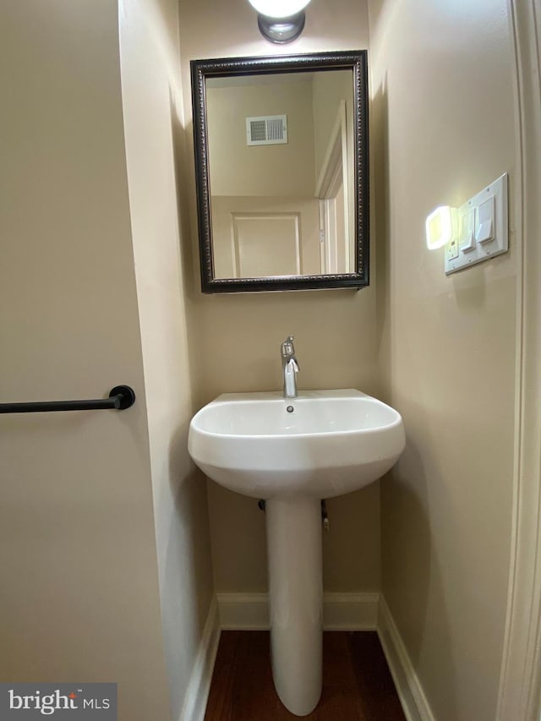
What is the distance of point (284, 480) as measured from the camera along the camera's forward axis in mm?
672

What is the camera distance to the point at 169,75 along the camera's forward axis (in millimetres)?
965

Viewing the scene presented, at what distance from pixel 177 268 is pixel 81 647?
1011mm

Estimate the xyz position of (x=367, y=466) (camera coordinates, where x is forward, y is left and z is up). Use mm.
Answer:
(675, -207, -226)

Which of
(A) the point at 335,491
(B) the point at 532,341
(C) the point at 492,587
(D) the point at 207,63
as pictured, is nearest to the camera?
(B) the point at 532,341

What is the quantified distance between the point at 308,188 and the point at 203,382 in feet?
2.51

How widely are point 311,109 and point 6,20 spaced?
79cm

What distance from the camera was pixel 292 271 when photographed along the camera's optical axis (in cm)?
106

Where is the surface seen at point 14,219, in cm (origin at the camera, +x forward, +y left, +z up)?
(68, 55, 31)

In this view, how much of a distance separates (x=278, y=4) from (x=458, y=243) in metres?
1.01

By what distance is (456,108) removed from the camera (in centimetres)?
60

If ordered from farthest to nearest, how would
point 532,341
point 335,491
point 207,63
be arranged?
point 207,63 → point 335,491 → point 532,341

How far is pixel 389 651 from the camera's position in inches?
41.1

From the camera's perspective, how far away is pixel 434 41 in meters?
0.67

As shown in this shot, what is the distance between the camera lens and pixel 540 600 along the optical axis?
0.44 metres

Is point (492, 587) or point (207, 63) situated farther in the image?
point (207, 63)

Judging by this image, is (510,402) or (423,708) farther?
(423,708)

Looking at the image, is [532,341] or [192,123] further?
[192,123]

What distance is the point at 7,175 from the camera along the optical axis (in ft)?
2.22

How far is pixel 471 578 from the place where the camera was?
62 cm

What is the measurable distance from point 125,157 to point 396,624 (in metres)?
1.51

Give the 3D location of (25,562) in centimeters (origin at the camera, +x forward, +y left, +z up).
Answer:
(76, 59, -48)

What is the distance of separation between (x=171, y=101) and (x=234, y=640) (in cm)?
184
